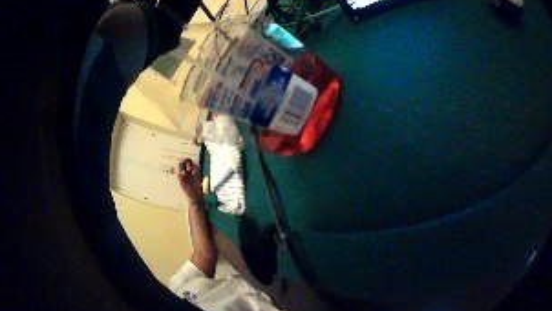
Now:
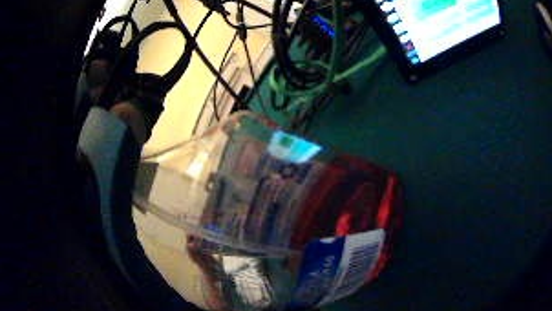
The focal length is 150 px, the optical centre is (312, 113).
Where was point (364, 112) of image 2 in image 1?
[325, 41]
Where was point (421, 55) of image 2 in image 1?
[359, 3]
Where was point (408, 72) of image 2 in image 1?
[351, 14]
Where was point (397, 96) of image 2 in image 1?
[346, 30]
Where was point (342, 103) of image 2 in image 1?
[313, 38]
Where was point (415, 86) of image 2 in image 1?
[358, 25]
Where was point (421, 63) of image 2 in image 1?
[360, 8]
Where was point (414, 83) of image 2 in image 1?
[357, 22]
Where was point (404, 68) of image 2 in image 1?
[348, 11]
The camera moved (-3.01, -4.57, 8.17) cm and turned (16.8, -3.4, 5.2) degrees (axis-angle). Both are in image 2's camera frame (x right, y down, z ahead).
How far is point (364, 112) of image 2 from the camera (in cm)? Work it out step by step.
In image 1: (325, 41)
Lens distortion: too large to triangulate
Estimated depth ≈ 15.7 cm
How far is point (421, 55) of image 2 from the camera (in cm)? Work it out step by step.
In image 1: (359, 3)
Lens distortion: too large to triangulate
Estimated depth ≈ 9.2 cm
